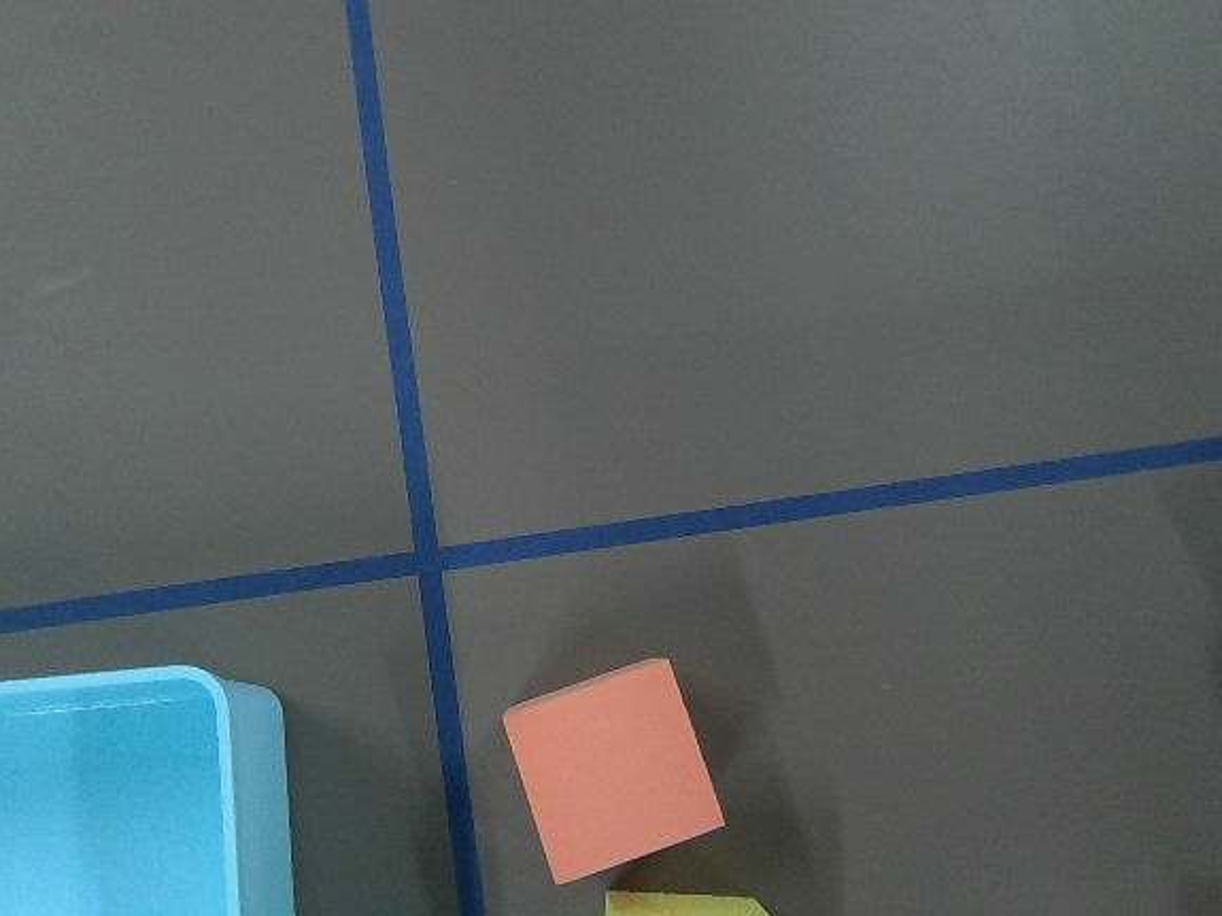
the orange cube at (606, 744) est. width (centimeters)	6.2
